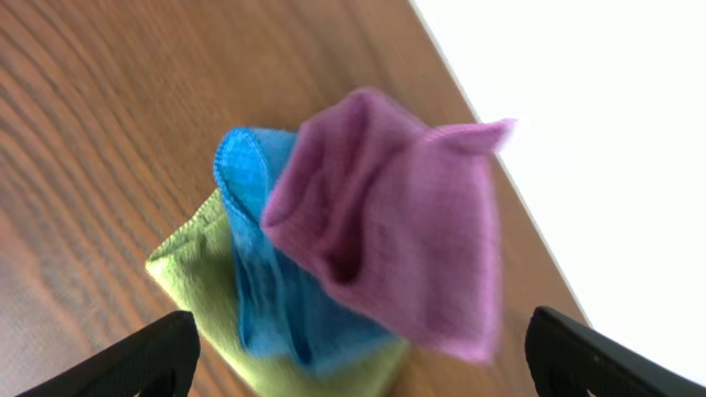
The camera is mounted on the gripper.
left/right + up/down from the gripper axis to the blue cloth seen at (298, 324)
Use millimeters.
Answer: It's 27 millimetres to the left and 57 millimetres down in the gripper's frame.
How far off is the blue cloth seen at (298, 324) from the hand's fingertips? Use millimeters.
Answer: Close to 84 millimetres.
